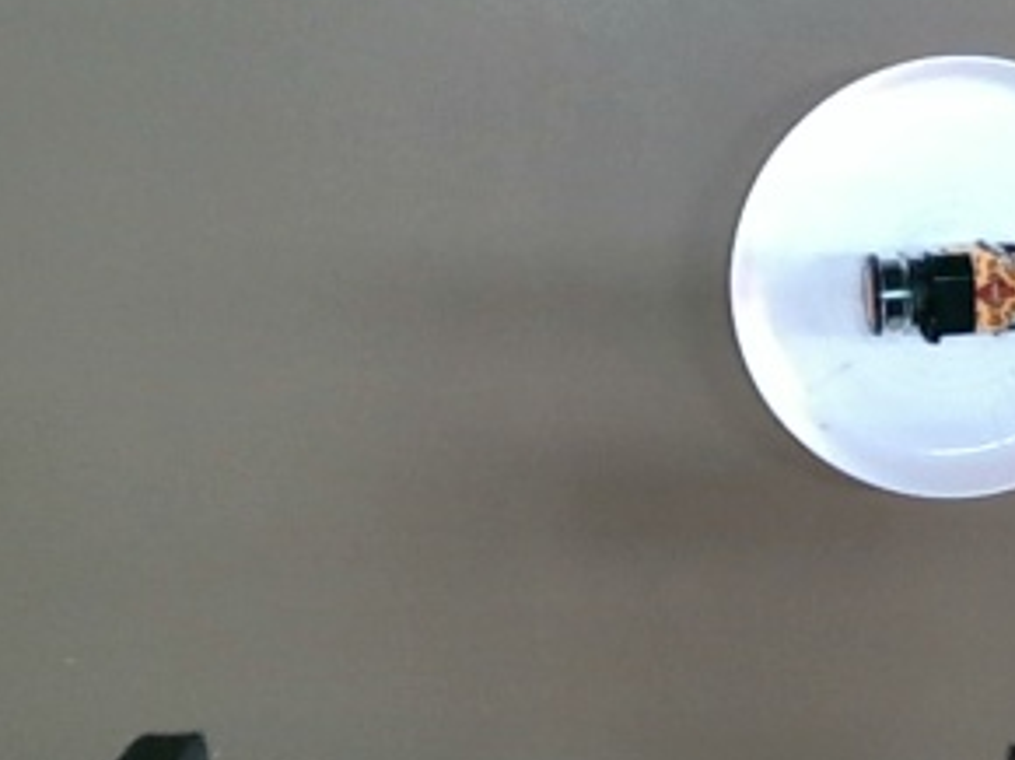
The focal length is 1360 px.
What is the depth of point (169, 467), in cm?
59.5
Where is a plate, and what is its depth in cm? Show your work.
Location: (936, 155)
Endpoints: (953, 57), (953, 495)
Apparent size = 495 - 57 = 438 px
Real size: about 18.4 cm
Depth = focal length * real size / apparent size = 1360 * 18.4 / 438 = 57.1 cm
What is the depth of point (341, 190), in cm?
57.3
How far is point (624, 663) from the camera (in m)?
0.61
